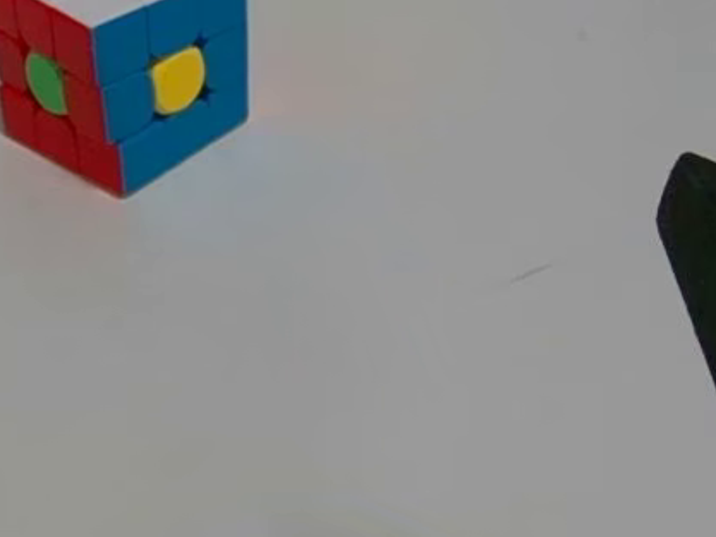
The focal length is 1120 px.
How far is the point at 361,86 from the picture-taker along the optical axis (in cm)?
38.5

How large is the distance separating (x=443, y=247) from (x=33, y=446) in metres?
0.127

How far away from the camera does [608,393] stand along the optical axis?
0.280m

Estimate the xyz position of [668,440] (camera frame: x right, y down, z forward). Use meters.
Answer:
(0.068, 0.039, 0.271)

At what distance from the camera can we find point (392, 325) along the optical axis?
0.295m

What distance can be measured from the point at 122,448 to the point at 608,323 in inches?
4.99

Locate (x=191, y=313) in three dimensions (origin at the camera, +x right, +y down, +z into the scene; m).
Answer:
(-0.045, 0.012, 0.294)

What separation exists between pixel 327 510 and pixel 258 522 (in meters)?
0.015

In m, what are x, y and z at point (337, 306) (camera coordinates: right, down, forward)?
(-0.007, 0.010, 0.299)

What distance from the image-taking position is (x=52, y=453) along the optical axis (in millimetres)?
253

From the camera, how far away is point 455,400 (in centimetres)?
27.6

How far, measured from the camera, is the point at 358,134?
362 millimetres

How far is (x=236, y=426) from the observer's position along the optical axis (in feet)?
0.866

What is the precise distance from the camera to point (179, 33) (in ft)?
1.050

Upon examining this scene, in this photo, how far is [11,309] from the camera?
291 mm
